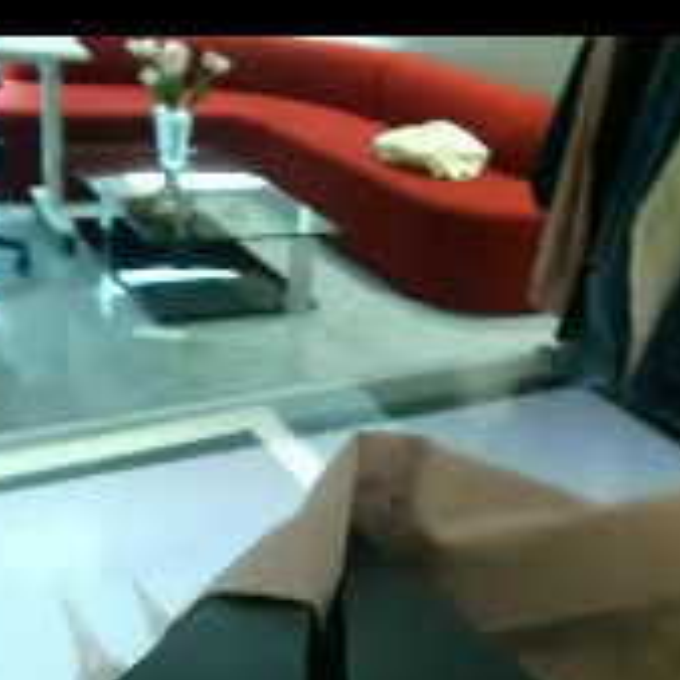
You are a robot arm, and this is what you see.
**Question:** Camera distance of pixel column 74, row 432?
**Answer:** 104.2 centimetres

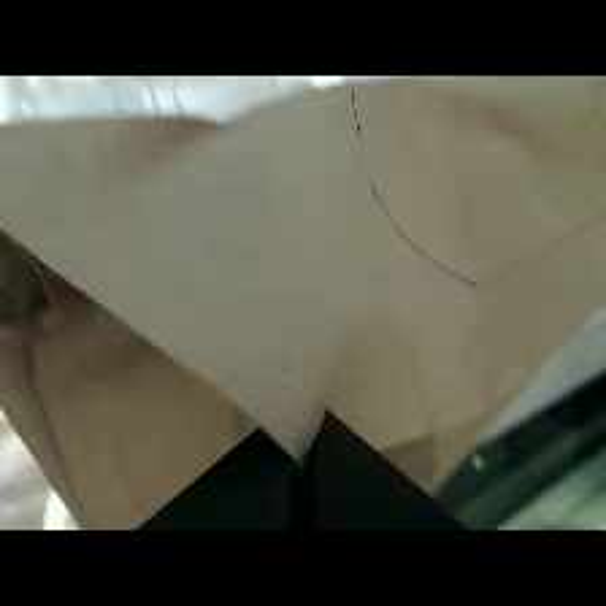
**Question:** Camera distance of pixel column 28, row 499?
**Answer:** 23.1 centimetres

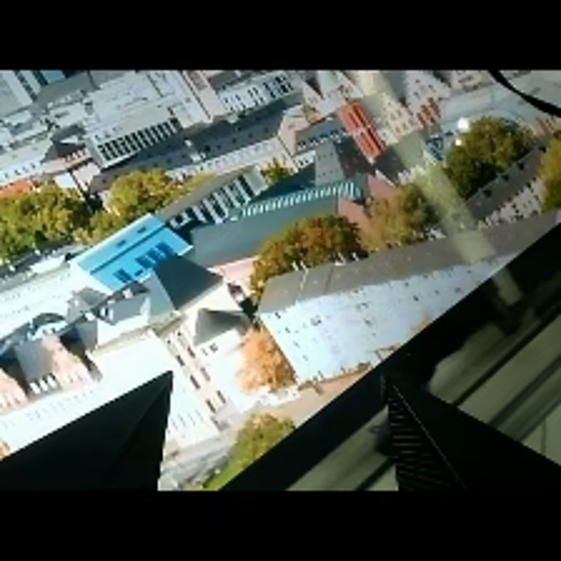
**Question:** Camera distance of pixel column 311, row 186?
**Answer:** 39.3 centimetres

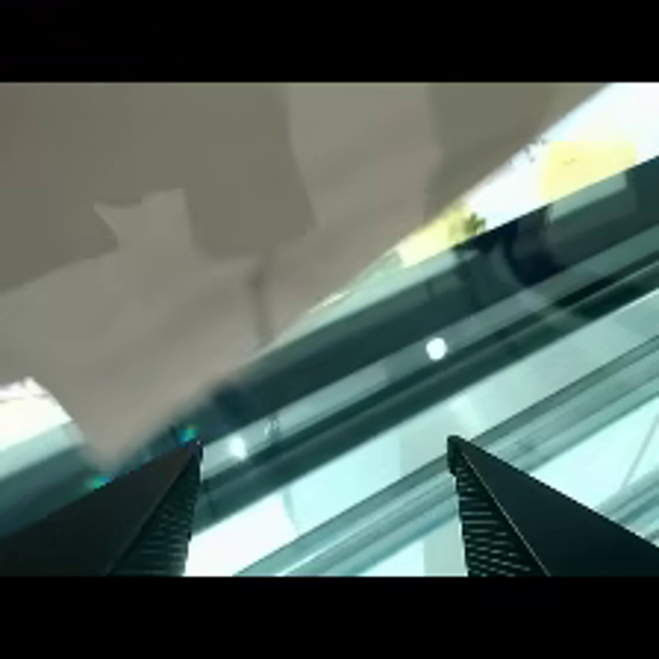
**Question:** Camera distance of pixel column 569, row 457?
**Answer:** 31.0 centimetres

